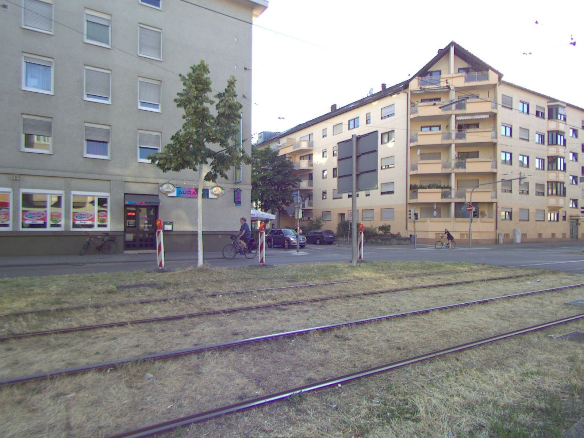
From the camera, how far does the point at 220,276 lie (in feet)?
29.5

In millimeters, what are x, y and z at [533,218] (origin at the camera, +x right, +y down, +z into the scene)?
(26830, 12, 40768)

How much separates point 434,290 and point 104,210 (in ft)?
53.4

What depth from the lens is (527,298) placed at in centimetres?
719

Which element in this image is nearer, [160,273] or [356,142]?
[160,273]

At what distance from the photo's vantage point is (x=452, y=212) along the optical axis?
3757cm

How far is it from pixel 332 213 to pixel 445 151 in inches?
633

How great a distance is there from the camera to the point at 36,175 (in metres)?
16.4

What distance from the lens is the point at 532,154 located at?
40708 mm

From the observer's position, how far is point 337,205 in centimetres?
4735

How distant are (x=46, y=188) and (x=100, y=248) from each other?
3.61 meters

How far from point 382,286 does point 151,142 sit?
1557cm

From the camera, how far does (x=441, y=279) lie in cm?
946

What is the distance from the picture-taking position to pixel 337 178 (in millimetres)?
13138

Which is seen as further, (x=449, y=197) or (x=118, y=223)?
(x=449, y=197)

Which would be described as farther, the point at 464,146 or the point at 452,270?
the point at 464,146

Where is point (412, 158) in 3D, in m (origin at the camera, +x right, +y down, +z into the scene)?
(12.72, -6.10, 38.49)

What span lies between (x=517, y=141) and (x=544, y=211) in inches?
358

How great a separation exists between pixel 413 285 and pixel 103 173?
52.3 ft

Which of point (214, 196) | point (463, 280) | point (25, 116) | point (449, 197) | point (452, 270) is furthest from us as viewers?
point (449, 197)

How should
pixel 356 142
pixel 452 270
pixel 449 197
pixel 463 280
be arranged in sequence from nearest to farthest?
1. pixel 463 280
2. pixel 452 270
3. pixel 356 142
4. pixel 449 197

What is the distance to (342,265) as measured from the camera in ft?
37.0

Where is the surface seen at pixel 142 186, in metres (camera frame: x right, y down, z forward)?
(-7.96, -1.67, 18.92)
